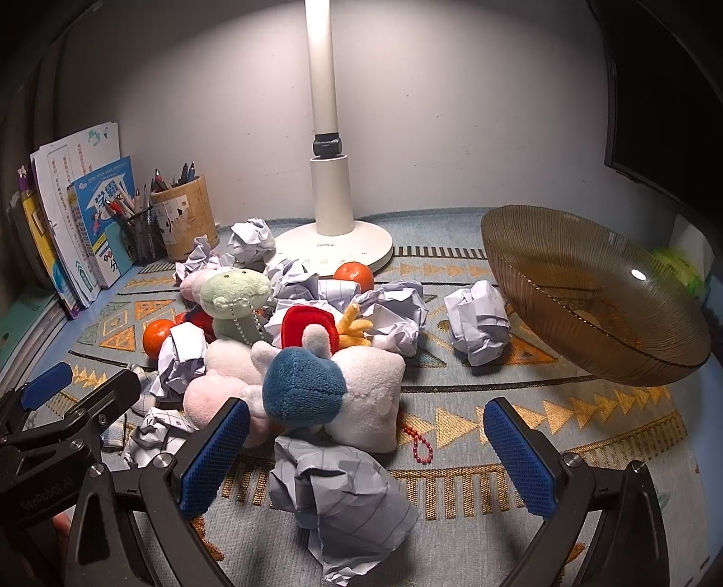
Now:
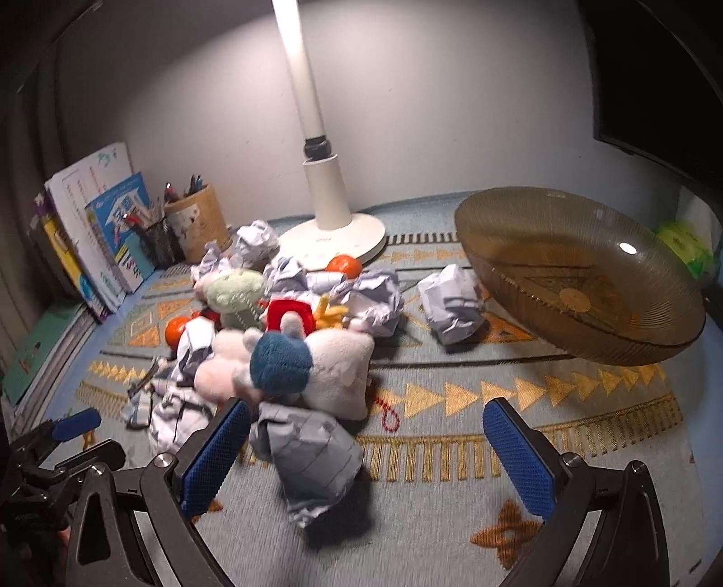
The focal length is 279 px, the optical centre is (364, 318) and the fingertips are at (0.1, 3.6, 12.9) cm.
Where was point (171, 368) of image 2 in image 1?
[150, 381]
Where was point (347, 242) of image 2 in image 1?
[352, 250]
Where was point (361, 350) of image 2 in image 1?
[397, 373]
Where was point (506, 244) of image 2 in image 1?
[518, 261]
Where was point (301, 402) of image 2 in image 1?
[323, 434]
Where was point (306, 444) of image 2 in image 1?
[362, 498]
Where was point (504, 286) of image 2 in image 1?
[542, 302]
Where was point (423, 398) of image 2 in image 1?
[455, 424]
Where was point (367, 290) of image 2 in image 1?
[394, 302]
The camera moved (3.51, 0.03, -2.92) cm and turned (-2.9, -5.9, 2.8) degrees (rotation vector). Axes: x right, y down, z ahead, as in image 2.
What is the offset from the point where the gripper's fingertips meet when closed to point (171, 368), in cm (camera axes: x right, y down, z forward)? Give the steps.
In image 1: (150, 381)
Lens distortion: too large to triangulate
Depth by eye ≈ 22.1 cm
Right of the camera ≈ -18.8 cm
Down from the camera ≈ 4.9 cm
From the fingertips = (right, down, depth) - fingertips = (-18.8, 4.9, 22.1) - (0.1, 3.6, 12.9) = (-18.9, 1.3, 9.2) cm
Between the fingers? no
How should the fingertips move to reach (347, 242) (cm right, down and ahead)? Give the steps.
In image 1: (352, 250)
Lens distortion: small
Without the rotation = (352, 250) rotated by (2.9, 5.9, -2.8) degrees = (377, 235)
Parallax in x = 377 - 347 = 30 px
Pixels from centre = 377 - 364 = 13 px
Depth = (focal length * move right - pixels from centre * move ahead) / parallax = (279 * 3.51 - 13 * (-2.92)) / 30 = (979.29 - (-37.96)) / 30 = 1017.25 / 30 = 33.9 cm
Right of the camera ≈ -2.1 cm
Down from the camera ≈ -9.5 cm
From the fingertips = (right, down, depth) - fingertips = (-2.1, -9.5, 33.9) - (0.1, 3.6, 12.9) = (-2.2, -13.1, 21.0) cm
Between the fingers? no
